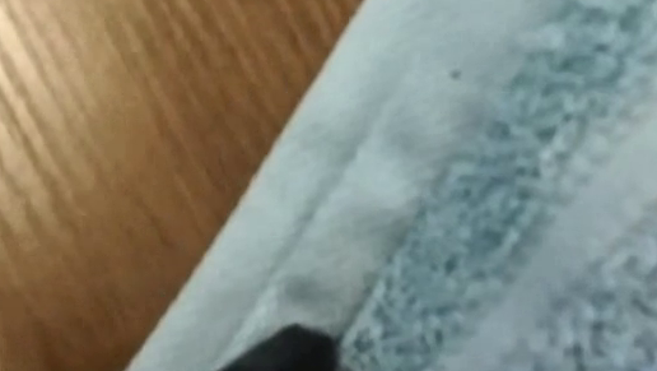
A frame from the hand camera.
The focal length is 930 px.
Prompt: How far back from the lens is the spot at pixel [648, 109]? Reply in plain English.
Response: Looking through the camera, the spot at pixel [648, 109] is about 13.0 cm away.

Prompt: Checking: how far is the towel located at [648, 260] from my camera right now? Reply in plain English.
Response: The towel located at [648, 260] sits 12.9 cm from the camera.

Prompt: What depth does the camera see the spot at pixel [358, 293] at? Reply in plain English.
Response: The spot at pixel [358, 293] sits 14.0 cm from the camera.

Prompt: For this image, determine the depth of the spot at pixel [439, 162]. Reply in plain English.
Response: The spot at pixel [439, 162] lies at roughly 13.8 cm from the camera.

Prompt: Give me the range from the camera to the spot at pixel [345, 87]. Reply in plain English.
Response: Relative to the camera, the spot at pixel [345, 87] sits at a depth of 14.0 cm.

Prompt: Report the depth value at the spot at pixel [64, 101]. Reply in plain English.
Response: The camera is separated from the spot at pixel [64, 101] by 14.5 cm.

